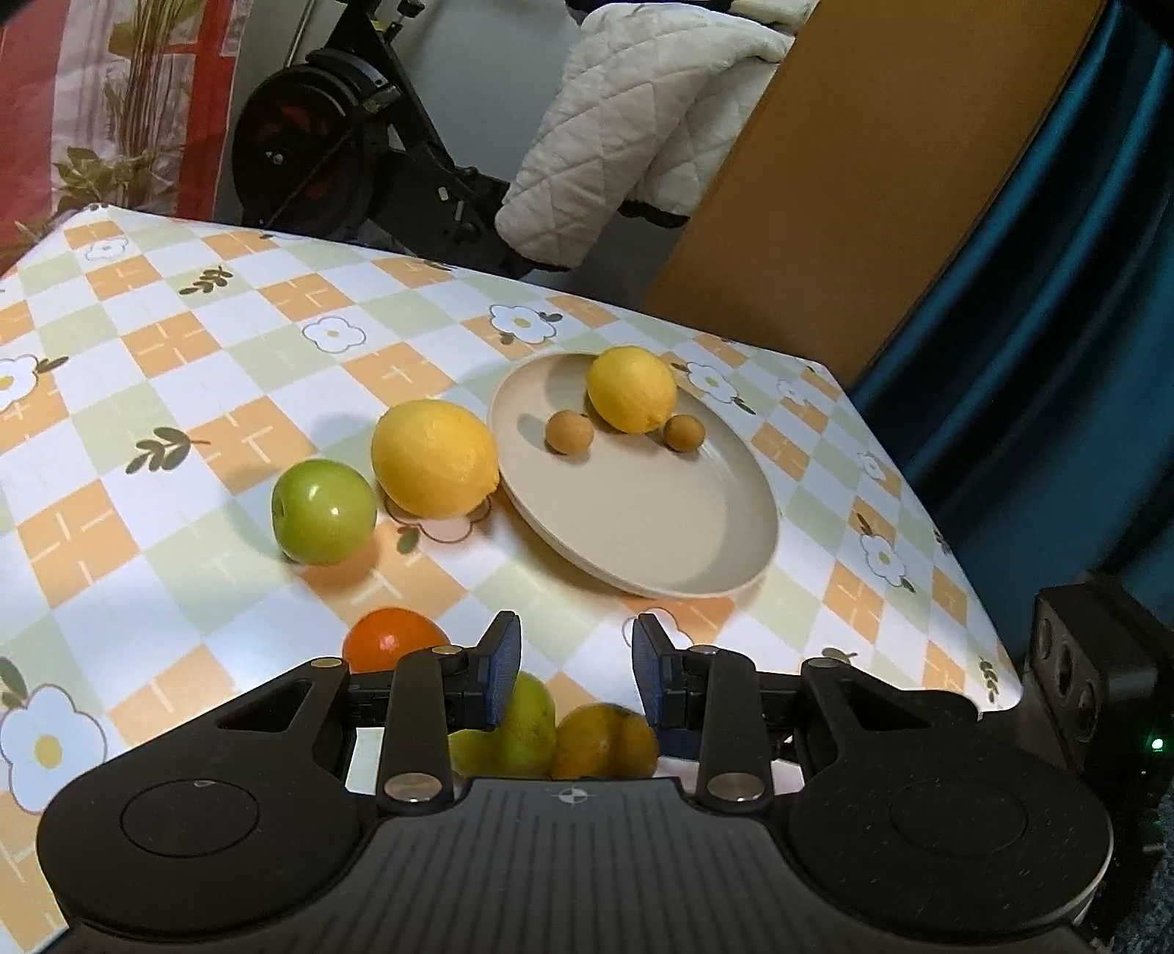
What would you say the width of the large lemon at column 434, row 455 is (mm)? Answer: 58mm
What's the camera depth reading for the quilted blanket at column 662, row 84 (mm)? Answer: 596mm
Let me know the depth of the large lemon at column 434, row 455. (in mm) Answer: 234mm
